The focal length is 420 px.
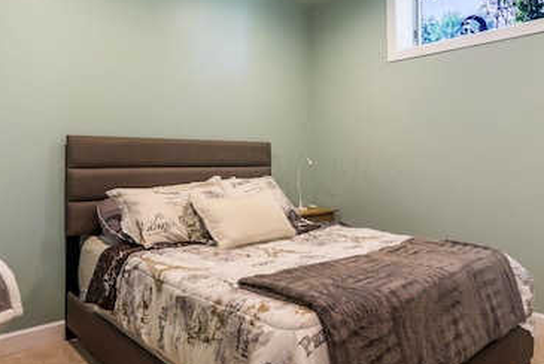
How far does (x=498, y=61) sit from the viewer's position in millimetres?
2762

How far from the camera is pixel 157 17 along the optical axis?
312 centimetres

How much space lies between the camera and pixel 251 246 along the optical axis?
2.37 meters

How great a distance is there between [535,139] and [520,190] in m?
0.35

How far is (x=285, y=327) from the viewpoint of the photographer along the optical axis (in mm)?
1265

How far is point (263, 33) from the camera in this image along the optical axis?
3736 millimetres

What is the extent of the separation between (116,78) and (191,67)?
1.91 ft

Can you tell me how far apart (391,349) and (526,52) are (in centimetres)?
228

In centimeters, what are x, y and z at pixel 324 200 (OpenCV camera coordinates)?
(52, 17, 405)

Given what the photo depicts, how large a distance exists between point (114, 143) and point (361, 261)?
1.82 m

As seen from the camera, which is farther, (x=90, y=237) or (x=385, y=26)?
(x=385, y=26)

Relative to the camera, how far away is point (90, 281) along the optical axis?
2.47 metres

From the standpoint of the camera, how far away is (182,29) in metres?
3.25

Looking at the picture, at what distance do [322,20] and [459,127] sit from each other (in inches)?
69.2

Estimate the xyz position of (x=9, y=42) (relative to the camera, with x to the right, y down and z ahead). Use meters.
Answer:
(-1.50, -0.81, 2.56)

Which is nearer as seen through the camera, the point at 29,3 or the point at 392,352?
the point at 392,352

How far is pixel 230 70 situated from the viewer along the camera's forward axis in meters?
3.53

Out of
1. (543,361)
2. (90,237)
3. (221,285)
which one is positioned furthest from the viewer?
(90,237)

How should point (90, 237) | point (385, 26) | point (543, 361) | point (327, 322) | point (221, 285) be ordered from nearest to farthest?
point (327, 322)
point (221, 285)
point (543, 361)
point (90, 237)
point (385, 26)

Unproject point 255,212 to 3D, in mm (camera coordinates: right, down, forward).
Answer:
(-85, 175, 2515)

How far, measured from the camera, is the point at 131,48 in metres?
3.01

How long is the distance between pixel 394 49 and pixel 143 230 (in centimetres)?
237

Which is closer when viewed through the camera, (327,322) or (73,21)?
(327,322)
